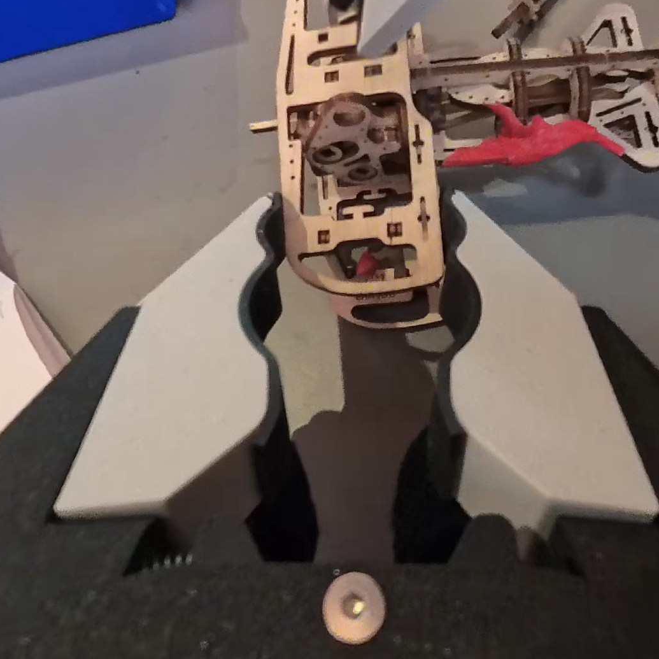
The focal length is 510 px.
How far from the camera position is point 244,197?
0.648 ft

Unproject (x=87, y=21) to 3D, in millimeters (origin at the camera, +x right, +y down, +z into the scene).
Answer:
(-117, -151, 236)

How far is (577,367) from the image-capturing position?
0.08 metres

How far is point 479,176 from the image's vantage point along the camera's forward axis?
173mm

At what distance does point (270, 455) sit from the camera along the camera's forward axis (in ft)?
0.25

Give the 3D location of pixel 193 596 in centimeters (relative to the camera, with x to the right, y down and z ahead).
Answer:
(-1.3, 2.5, 5.6)

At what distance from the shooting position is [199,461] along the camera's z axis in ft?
0.23

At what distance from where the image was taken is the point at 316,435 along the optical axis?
16.5cm

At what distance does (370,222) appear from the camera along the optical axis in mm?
125

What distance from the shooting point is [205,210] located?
0.20 m

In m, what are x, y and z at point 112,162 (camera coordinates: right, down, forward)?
(-0.093, -0.074, 0.220)

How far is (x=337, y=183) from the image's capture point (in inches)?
5.95
